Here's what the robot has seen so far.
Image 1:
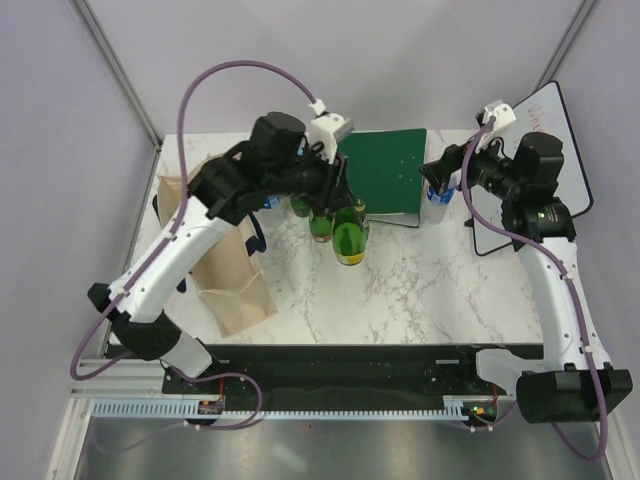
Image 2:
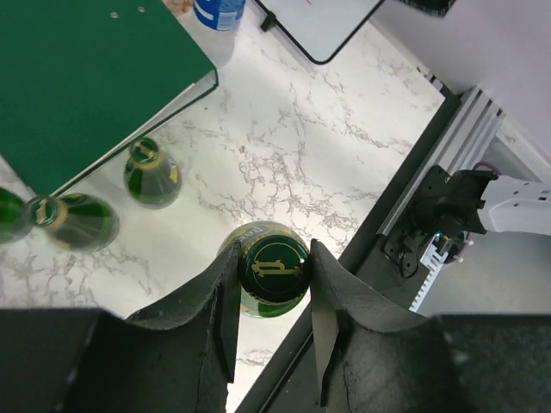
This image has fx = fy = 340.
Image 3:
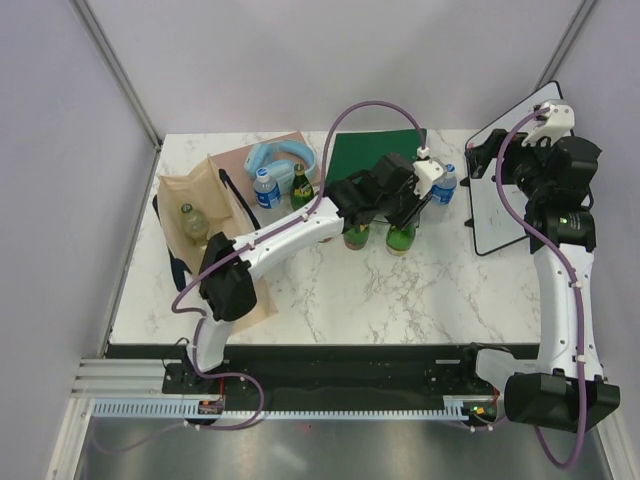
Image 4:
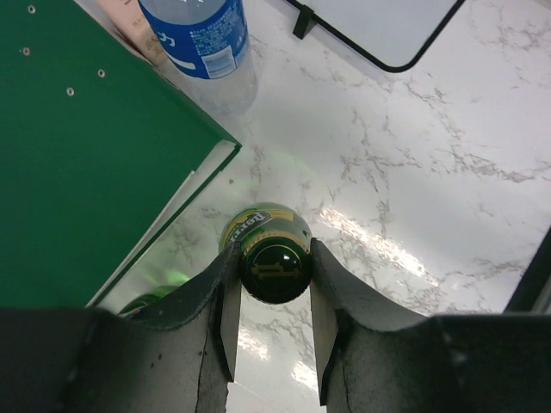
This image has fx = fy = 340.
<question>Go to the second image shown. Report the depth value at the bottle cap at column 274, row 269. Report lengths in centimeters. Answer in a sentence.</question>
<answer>The image puts the bottle cap at column 274, row 269 at a depth of 12.9 centimetres.</answer>
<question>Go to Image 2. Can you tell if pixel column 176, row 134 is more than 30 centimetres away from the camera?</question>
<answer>Yes</answer>
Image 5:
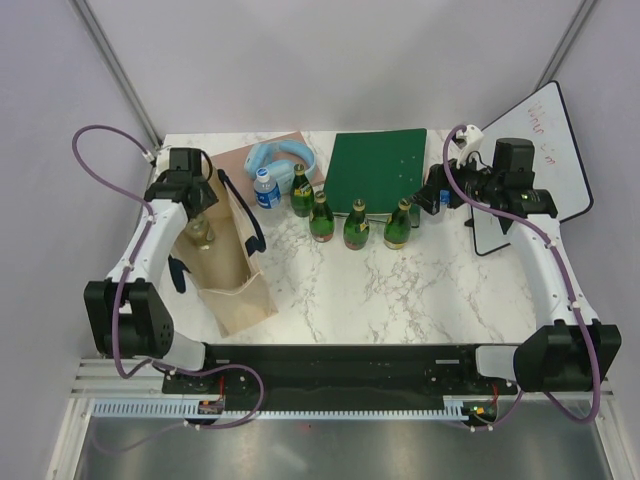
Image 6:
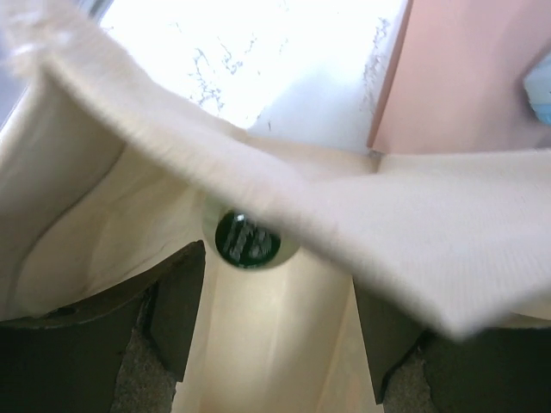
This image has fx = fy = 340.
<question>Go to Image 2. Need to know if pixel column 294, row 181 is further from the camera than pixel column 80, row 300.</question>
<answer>Yes</answer>
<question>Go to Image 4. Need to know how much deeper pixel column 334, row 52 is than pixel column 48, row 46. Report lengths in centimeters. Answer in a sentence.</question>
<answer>The depth offset of pixel column 334, row 52 relative to pixel column 48, row 46 is 7.2 centimetres.</answer>
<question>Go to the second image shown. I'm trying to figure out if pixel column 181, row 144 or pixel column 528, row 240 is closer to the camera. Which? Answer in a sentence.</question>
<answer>Of pixel column 181, row 144 and pixel column 528, row 240, nearest the camera position is pixel column 181, row 144.</answer>
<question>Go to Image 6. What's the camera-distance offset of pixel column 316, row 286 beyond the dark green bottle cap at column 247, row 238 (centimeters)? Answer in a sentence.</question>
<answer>Compared with the dark green bottle cap at column 247, row 238, pixel column 316, row 286 is farther from the lens by 17.4 centimetres.</answer>
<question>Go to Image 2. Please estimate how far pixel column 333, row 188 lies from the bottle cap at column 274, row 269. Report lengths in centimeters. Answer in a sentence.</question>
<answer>The distance from pixel column 333, row 188 to the bottle cap at column 274, row 269 is 44.2 centimetres.</answer>
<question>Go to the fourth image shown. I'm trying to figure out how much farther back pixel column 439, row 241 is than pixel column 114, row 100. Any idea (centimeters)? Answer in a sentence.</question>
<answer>The distance from the camera to pixel column 439, row 241 minus the distance to pixel column 114, row 100 comes out to 6.5 centimetres.</answer>
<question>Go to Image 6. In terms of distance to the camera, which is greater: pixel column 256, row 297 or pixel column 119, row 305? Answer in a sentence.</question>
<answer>Given pixel column 256, row 297 and pixel column 119, row 305, the farther one from the lens is pixel column 256, row 297.</answer>
